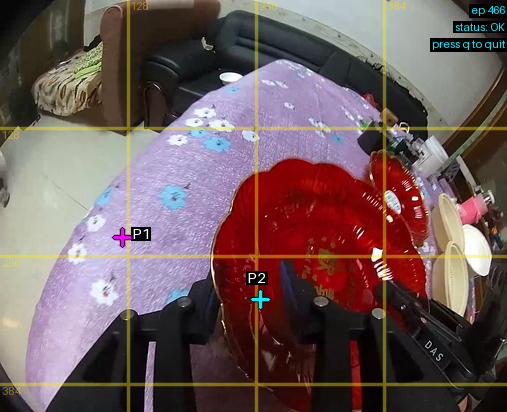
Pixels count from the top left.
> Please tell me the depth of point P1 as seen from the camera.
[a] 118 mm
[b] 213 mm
[a] 118 mm
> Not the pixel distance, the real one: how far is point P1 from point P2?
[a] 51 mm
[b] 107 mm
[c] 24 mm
[b] 107 mm
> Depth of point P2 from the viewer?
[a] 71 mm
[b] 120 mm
[b] 120 mm
